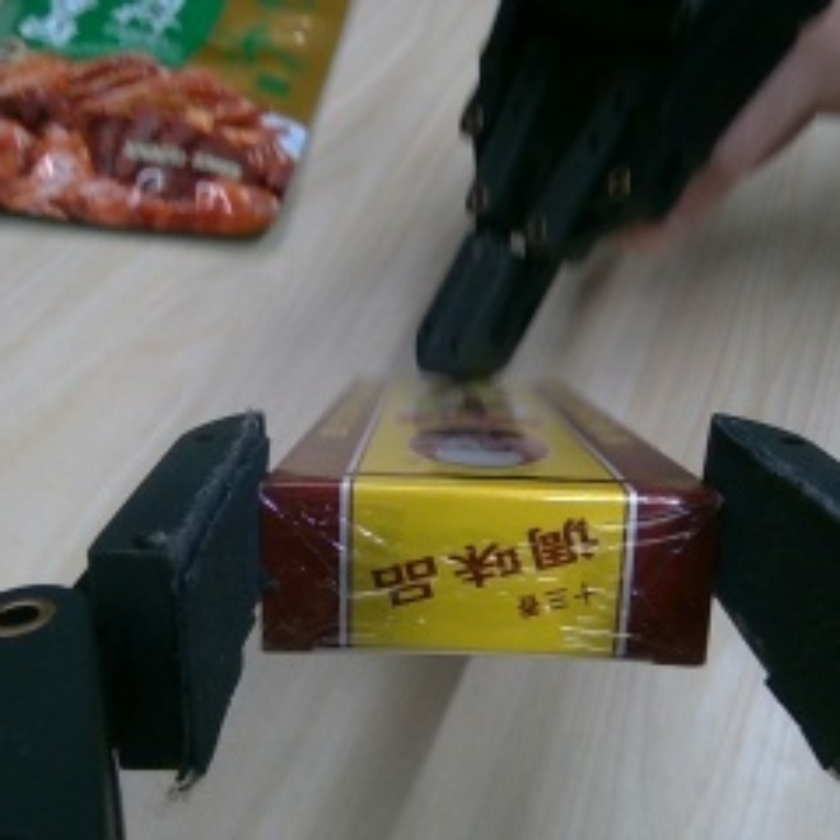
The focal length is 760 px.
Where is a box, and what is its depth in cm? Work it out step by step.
Location: (484, 526)
Endpoints: (263, 511), (714, 526)
Size in the image = √((714 - 263)² + (526 - 511)²) = 451 px
Actual size ≈ 4.9 cm
Depth = focal length × actual size / size in the image = 760 × 4.9 / 451 = 8.3 cm
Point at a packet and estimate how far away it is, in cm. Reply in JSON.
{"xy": [124, 117], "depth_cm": 29.2}
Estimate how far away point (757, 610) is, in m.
0.080
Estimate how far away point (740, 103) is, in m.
0.176
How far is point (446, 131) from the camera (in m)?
0.318
